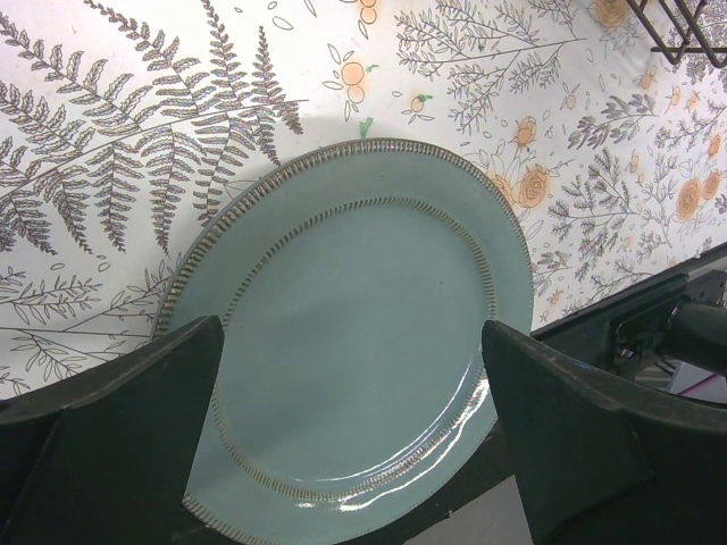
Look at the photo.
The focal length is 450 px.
**Question:** For a narrow frame that holds only half the photo, left or right, which half should go in so the flower seen at <687, 199> is included?
**Answer:** Right

**Question:** Is 'go left' good advice for getting the gripper to the flower seen at <687, 199>, judging by the camera view?
**Answer:** No

